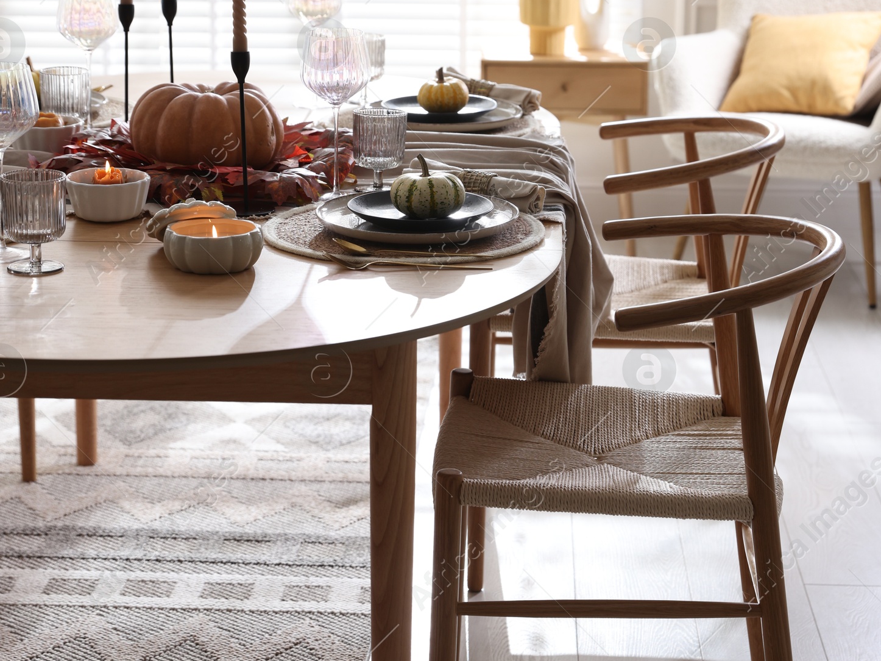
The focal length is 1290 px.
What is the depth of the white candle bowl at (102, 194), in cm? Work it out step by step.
Edge pixels: (66, 186), (149, 187)
Actual size ~ 10.5 cm
Size in the image = sqrt((149 - 66)**2 + (187 - 186)**2) = 83 px
Depth = focal length * actual size / size in the image = 1290 * 10.5 / 83 = 163.2 cm
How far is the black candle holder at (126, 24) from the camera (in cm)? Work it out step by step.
Edge pixels: (126, 3), (125, 119)
Actual size ~ 18.4 cm
Size in the image = sqrt((126 - 125)**2 + (119 - 3)**2) = 116 px
Depth = focal length * actual size / size in the image = 1290 * 18.4 / 116 = 204.6 cm
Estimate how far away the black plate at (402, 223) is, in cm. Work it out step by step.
Edge pixels: (348, 207), (493, 211)
Actual size ~ 18.0 cm
Size in the image = sqrt((493 - 348)**2 + (211 - 207)**2) = 145 px
Depth = focal length * actual size / size in the image = 1290 * 18.0 / 145 = 160.1 cm
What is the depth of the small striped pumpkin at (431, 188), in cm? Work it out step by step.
Edge pixels: (401, 175), (456, 210)
Actual size ~ 7.9 cm
Size in the image = sqrt((456 - 401)**2 + (210 - 175)**2) = 65 px
Depth = focal length * actual size / size in the image = 1290 * 7.9 / 65 = 156.8 cm
